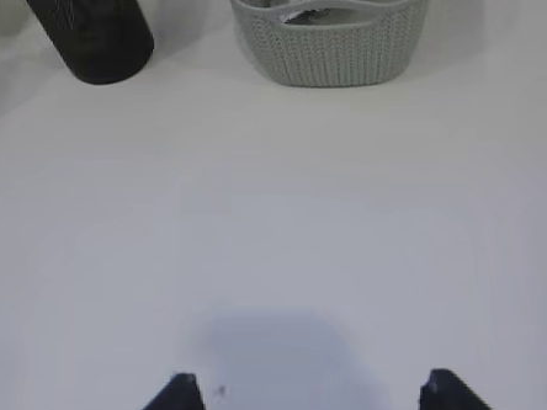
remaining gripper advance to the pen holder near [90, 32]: 42 cm
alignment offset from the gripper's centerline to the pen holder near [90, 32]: 16 cm left / 4 cm up
